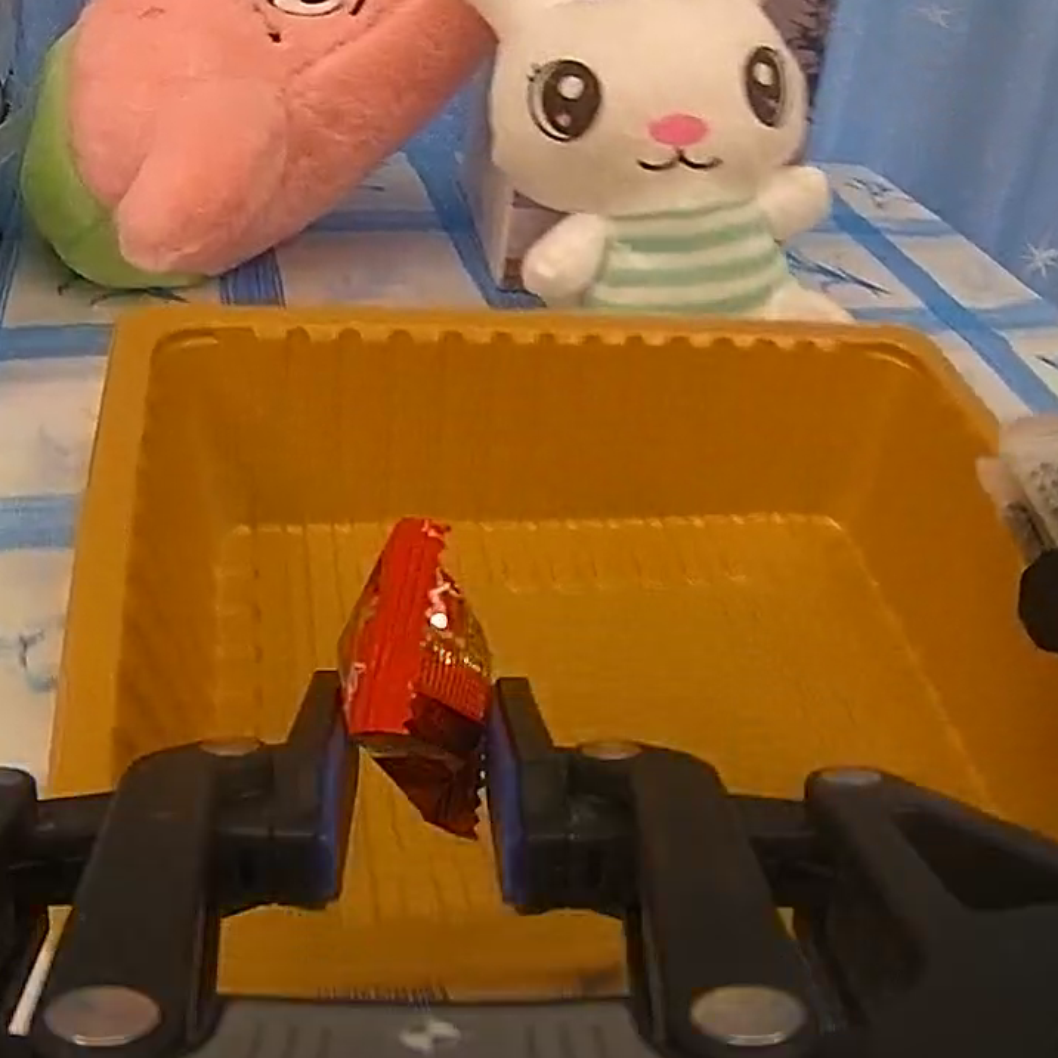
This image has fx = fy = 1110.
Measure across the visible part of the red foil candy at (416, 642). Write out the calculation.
Physical span ≈ 3.8 cm
Edges: (404, 795), (427, 521)
Apparent span = √((427 − 404)² + (795 − 521)²) = 275 px
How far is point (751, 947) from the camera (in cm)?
6.7
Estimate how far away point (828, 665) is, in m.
0.320
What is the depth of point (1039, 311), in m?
0.543
